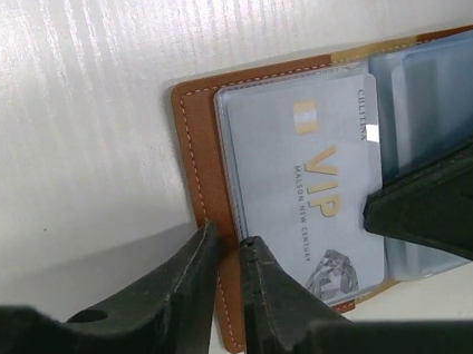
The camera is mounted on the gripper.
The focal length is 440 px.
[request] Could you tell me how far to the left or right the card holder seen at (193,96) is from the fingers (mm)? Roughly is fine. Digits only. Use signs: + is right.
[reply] -10
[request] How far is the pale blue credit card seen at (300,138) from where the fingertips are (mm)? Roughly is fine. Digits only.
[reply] 46
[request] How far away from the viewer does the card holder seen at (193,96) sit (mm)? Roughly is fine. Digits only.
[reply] 141
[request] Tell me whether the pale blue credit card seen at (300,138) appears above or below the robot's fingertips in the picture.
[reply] above
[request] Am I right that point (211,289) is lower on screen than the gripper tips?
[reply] yes
